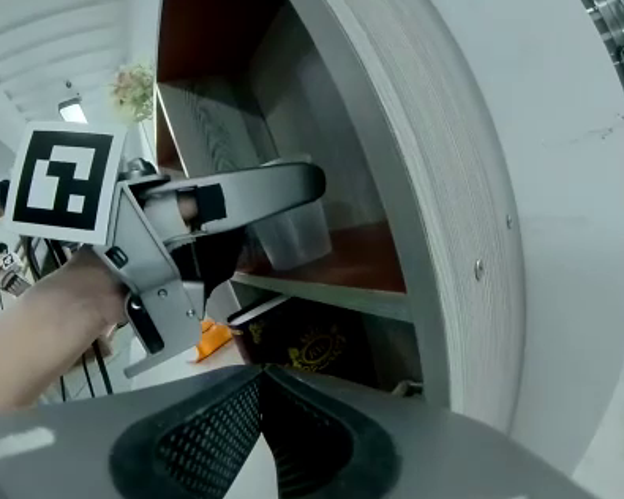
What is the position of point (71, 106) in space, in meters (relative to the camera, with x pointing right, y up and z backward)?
(-1.865, 1.196, -1.152)

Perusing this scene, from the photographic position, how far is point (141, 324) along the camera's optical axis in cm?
13.1

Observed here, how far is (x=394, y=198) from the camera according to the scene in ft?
0.231

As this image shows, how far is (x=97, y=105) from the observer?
1.590m

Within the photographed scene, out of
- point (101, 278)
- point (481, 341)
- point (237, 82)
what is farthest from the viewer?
point (237, 82)

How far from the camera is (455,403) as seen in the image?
82mm

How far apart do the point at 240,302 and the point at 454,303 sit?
0.855 feet

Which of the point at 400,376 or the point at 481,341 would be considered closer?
the point at 481,341

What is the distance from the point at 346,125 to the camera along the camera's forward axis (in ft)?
0.747

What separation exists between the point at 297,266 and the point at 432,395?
12.0 cm

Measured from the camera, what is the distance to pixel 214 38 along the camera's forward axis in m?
0.214

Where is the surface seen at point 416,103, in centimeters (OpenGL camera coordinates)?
(3.6, 4.8, -7.2)

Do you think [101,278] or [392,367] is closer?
[101,278]

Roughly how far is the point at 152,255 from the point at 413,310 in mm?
126

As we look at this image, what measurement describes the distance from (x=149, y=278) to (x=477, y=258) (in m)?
0.161

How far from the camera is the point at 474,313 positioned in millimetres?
88

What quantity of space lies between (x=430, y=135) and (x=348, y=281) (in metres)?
0.068

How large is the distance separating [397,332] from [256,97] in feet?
1.236

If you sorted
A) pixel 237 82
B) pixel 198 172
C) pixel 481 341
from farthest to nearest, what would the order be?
pixel 237 82 → pixel 198 172 → pixel 481 341

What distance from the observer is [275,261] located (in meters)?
0.187

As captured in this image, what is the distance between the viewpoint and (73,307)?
10.7cm

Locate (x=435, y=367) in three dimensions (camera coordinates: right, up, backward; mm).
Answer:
(46, -42, -80)

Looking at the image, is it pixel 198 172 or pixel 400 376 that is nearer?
pixel 198 172
